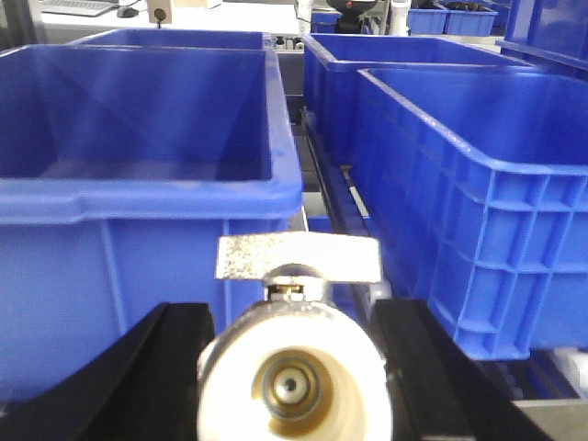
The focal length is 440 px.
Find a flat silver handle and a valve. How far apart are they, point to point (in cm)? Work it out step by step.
Flat silver handle: pixel (296, 256), depth ~ 10.0 cm
Valve: pixel (292, 387), depth ~ 8.9 cm
Difference across the image ~ 2.5 cm
Depth difference = 10.0 - 8.9 = 1.1 cm
Distance = sqrt(difference across the image**2 + depth difference**2) = sqrt(2.5**2 + 1.1**2) = 2.7 cm
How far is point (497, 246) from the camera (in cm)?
31.2
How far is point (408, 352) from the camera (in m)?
0.085
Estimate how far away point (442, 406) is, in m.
0.070
